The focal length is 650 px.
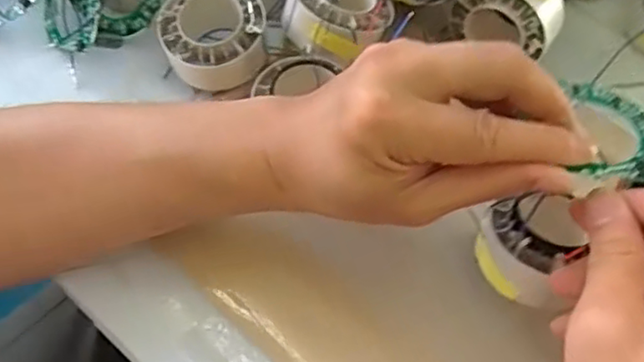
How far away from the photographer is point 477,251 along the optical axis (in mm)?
363

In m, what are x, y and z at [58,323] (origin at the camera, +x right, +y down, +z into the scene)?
(-0.207, 0.111, 0.498)

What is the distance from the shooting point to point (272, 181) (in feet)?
0.988

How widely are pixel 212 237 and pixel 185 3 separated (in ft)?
0.505

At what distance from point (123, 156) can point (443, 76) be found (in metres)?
0.155

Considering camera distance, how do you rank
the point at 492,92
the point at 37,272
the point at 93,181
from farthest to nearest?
1. the point at 37,272
2. the point at 93,181
3. the point at 492,92

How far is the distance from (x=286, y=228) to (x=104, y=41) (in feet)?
0.580

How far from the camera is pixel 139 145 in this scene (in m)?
0.313

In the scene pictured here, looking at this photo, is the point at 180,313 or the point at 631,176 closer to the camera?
the point at 631,176

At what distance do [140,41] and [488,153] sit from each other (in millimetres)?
267

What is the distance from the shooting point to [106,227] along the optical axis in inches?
12.81

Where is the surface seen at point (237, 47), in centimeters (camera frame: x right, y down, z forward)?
(-5.1, -8.1, 39.4)

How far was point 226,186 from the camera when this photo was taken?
0.309m

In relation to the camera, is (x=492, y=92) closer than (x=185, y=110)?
Yes

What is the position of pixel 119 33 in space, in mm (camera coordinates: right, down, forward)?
(-136, -99, 433)

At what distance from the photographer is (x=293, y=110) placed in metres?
0.306

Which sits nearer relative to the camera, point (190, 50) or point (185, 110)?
point (185, 110)

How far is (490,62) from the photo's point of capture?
0.261 metres

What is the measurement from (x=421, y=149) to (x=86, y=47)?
0.254 meters

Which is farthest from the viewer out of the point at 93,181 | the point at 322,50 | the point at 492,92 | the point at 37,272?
the point at 322,50

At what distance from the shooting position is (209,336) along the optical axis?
1.145ft

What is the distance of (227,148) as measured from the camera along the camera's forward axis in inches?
11.73

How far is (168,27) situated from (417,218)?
0.680ft
